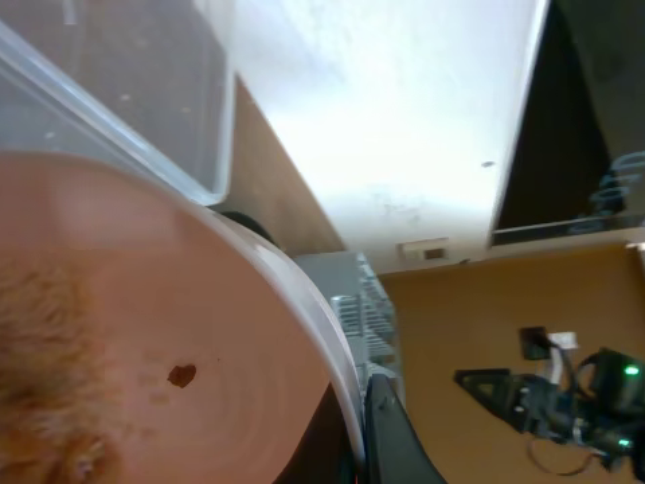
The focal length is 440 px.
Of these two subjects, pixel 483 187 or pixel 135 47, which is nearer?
pixel 135 47

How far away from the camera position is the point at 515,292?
1.229 m

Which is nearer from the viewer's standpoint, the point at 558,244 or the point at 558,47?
the point at 558,47

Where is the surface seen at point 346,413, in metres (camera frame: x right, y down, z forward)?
(0.004, 0.029, 0.074)

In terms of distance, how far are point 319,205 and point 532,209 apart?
0.576 m

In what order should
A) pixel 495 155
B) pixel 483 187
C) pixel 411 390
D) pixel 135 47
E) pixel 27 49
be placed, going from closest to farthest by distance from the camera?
pixel 27 49
pixel 135 47
pixel 495 155
pixel 483 187
pixel 411 390

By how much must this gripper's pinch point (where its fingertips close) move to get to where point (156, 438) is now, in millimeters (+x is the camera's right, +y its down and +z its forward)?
(-58, 26, 43)

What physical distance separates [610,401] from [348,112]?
1.680 feet

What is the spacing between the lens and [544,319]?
1.182 m

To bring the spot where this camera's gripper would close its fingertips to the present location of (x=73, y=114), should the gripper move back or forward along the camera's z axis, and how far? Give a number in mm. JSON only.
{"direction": "forward", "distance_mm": 53}

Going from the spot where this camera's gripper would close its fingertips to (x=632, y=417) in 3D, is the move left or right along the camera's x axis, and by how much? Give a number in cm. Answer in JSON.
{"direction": "right", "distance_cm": 36.5}

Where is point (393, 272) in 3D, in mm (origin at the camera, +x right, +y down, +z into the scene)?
(216, 92, 1309)

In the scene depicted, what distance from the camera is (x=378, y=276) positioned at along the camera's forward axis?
1.347 metres

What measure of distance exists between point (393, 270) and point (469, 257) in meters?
0.227

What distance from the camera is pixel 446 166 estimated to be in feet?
2.545

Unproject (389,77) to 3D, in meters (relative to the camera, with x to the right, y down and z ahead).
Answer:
(0.089, -0.218, 0.573)

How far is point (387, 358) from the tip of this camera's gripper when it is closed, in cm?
92.5

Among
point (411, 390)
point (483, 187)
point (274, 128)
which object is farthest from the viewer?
point (411, 390)

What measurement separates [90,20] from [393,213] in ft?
2.337

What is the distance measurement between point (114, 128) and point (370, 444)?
0.143 metres

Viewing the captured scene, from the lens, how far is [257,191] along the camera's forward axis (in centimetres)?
55.8

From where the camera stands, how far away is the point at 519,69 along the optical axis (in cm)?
56.3

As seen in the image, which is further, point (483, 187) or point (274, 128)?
point (483, 187)

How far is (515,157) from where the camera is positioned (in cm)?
85.8

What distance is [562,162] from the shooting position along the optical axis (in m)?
0.885

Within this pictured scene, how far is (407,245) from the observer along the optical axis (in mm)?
1118

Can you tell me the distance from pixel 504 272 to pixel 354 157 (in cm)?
74.8
